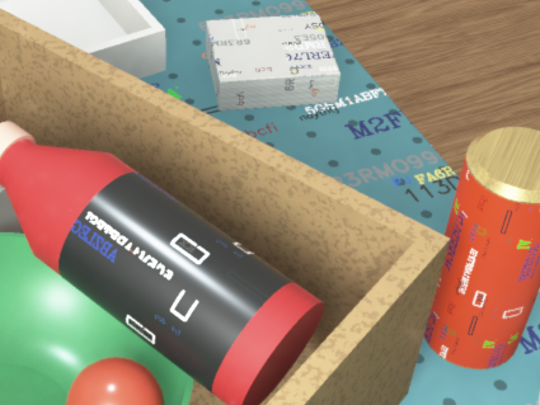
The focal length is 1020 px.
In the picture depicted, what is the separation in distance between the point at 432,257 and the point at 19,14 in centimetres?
45.1

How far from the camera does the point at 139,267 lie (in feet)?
1.41

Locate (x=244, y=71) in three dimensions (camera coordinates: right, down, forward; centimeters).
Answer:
(-1.8, -9.0, 70.6)

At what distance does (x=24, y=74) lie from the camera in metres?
0.58

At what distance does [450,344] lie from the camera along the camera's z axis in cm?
55.6

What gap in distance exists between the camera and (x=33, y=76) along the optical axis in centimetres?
58.1

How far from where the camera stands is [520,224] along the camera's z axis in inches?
19.11

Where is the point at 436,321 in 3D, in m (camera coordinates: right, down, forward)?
(0.089, 0.064, 0.557)

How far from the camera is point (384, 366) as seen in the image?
0.48 metres

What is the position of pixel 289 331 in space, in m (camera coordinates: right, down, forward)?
(0.008, 0.053, 0.416)

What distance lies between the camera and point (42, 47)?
559mm

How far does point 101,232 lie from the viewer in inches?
17.14

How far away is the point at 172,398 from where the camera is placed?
17.99 inches
